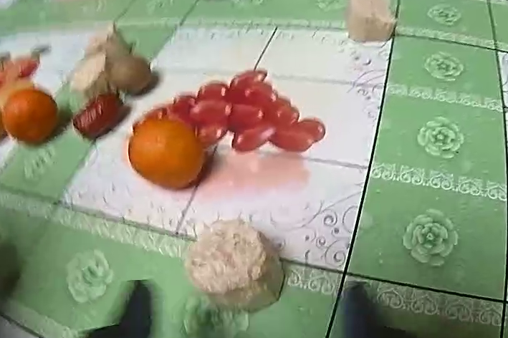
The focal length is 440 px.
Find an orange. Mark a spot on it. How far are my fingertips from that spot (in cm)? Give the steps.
Where the fingertips would meet: pixel (249, 298), depth ≈ 12.9 cm
Orange: pixel (168, 154), depth ≈ 16.9 cm
Ahead = object depth - fingertip depth = 16.9 - 12.9 = 4.0 cm
Right of the fingertips ≈ -3.1 cm
Down from the fingertips ≈ -4.5 cm
Total distance = √(ahead² + right² + down²) = √(4.0² + (-3.1)² + (-4.5)²) = 6.8 cm
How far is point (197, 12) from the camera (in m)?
0.28
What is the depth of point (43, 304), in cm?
16.3
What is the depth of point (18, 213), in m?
0.20
